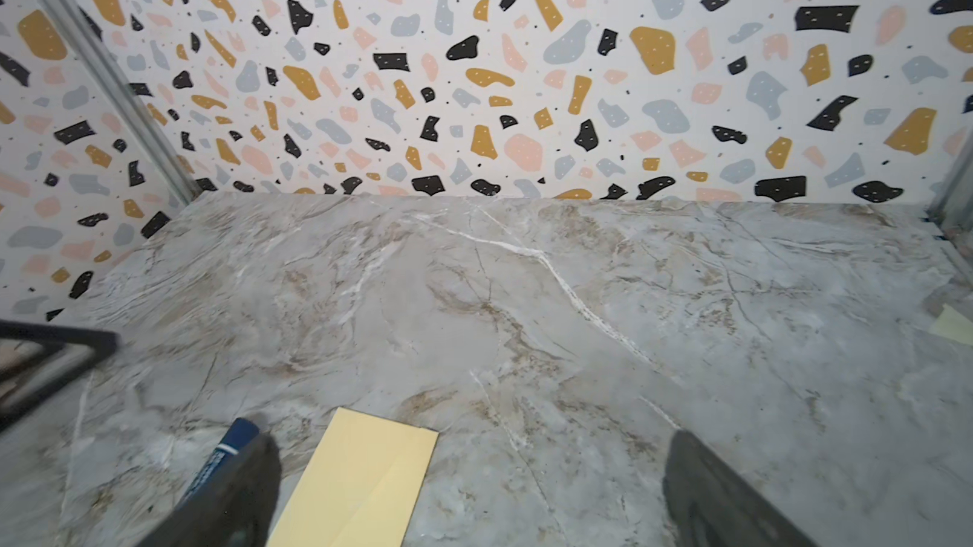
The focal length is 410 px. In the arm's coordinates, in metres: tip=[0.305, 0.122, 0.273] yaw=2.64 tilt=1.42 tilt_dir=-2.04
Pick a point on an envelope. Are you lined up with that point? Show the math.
Envelope: at (355, 491)
Spot straight below the gripper: below the picture
Error right in the picture ≈ -0.145 m
Error up in the picture ≈ 0.108 m
Picture right, in the arm's axes = (cos(yaw), sin(yaw)) = (cos(2.64), sin(2.64)) = (-0.877, 0.481)
Picture up, in the arm's axes = (-sin(yaw), cos(yaw)) = (-0.481, -0.877)
Move = error right × picture right + error up × picture up = -0.145 × (-0.877, 0.481) + 0.108 × (-0.481, -0.877) = (0.075, -0.164) m
New position = tip + move = (0.305, 0.122) + (0.075, -0.164) = (0.380, -0.042) m
Distance to move = √(0.075² + (-0.164)²) = 0.180 m
Lined up (within 0.02 m)? 0.180 ≥ 0.02, so no
